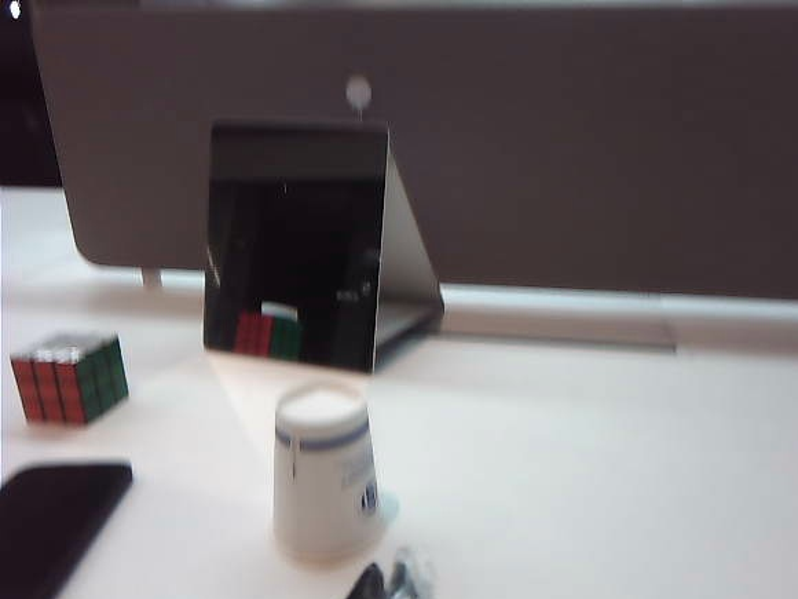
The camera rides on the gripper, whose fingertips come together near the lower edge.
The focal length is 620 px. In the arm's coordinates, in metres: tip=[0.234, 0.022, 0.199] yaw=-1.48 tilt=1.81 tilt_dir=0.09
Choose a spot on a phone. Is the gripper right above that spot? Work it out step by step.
Phone: at (57, 506)
Where the gripper would land: below the image
Gap right in the image: about -0.244 m
Gap up in the image: about 0.261 m
Image right, in the arm's axes = (cos(yaw), sin(yaw)) = (cos(-1.48), sin(-1.48)) = (0.091, -0.996)
Image up, in the arm's axes = (-sin(yaw), cos(yaw)) = (0.996, 0.091)
Move = gap right * image right + gap up * image up = -0.244 * (0.091, -0.996) + 0.261 * (0.996, 0.091) = (0.238, 0.267) m
Target = tip + move = (0.234, 0.022) + (0.238, 0.267) = (0.472, 0.289) m
Length of the move = sqrt(0.238^2 + 0.267^2) = 0.358 m
Lined up (within 0.02 m)? 0.358 >= 0.02, so no
